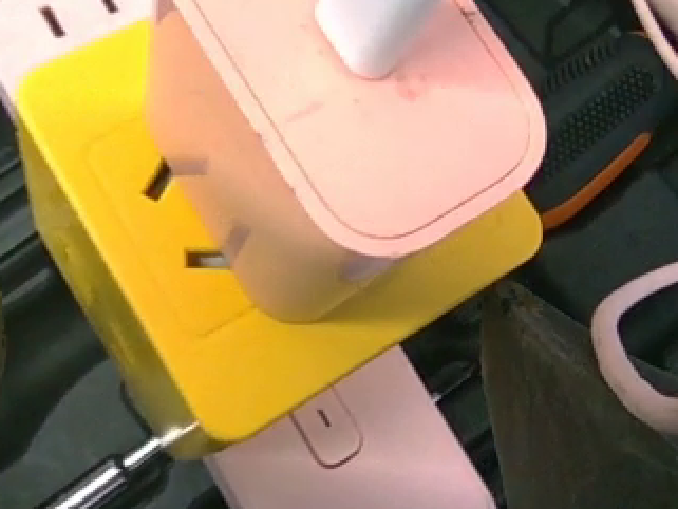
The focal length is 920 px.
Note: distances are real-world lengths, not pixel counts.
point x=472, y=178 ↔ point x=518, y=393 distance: 33 millimeters
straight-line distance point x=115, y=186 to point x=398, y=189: 54 millimeters
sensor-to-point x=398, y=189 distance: 107 millimeters
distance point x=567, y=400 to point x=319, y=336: 46 millimeters
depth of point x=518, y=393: 126 millimeters
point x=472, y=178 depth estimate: 109 millimeters
